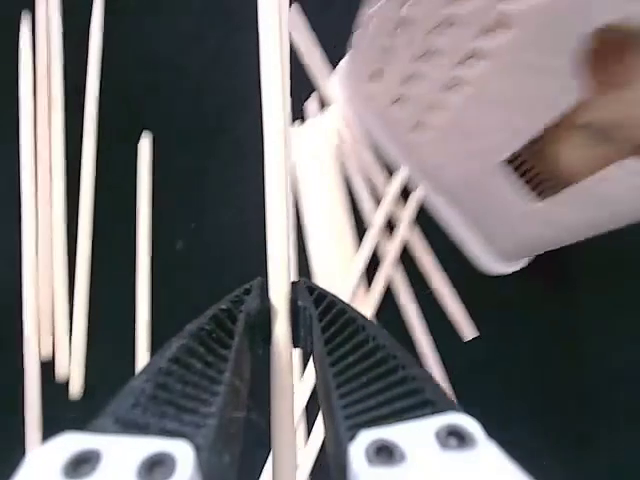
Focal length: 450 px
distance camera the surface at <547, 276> 23.1 centimeters
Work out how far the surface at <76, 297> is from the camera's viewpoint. 19.8 centimeters
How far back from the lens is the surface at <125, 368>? 19.5 centimeters
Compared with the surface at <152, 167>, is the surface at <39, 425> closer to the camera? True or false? true
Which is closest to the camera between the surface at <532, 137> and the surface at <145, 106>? the surface at <532, 137>
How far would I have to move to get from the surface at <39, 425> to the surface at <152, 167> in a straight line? 12.0 centimeters
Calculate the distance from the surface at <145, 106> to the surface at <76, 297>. 9.8 centimeters
